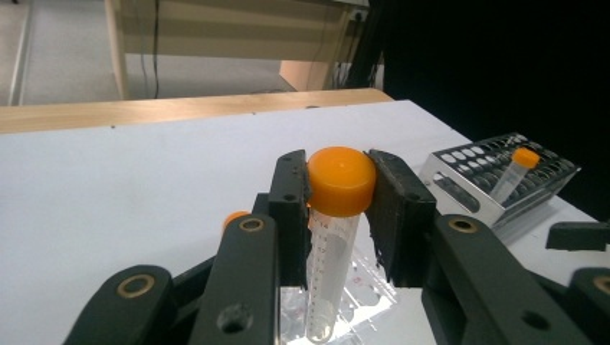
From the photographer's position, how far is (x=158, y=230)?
291 millimetres

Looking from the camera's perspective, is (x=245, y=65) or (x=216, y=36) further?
(x=245, y=65)

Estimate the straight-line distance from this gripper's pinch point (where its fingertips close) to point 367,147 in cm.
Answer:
40.8

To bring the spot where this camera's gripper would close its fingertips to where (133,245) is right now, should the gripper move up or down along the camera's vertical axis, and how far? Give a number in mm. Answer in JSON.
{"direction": "down", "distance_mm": 62}

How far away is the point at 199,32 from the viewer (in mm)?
1467

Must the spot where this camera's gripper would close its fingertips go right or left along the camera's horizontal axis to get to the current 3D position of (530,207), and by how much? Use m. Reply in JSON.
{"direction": "right", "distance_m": 0.297}

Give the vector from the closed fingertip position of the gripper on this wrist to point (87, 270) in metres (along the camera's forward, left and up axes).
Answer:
(0.135, 0.183, -0.076)

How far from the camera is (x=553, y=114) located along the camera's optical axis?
3.177 feet

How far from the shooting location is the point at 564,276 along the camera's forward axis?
373 millimetres

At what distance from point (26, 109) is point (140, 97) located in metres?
1.307

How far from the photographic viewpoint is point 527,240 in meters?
0.412

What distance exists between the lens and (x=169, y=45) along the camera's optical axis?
4.714ft

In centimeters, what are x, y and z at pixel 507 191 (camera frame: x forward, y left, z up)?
(33.2, -21.7, -2.1)

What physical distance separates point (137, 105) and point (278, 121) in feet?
0.717

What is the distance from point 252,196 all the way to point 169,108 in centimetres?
24.3

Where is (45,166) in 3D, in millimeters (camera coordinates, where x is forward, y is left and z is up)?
(320, 268, 7)

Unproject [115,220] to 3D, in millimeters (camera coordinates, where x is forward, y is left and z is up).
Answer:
(289, 175, -45)

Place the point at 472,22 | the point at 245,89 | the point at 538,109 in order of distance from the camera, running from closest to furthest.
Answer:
the point at 538,109
the point at 472,22
the point at 245,89

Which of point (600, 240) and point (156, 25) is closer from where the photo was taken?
point (600, 240)

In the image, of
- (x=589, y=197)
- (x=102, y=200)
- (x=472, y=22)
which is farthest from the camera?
(x=472, y=22)

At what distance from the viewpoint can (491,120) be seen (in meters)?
1.146

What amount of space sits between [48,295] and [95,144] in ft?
0.627

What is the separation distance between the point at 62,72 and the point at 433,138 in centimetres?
209.6

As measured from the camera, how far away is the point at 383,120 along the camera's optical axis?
603 mm

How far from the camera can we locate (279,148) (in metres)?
0.443

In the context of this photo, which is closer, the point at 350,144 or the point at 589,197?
the point at 350,144

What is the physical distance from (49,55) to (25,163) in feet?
7.156
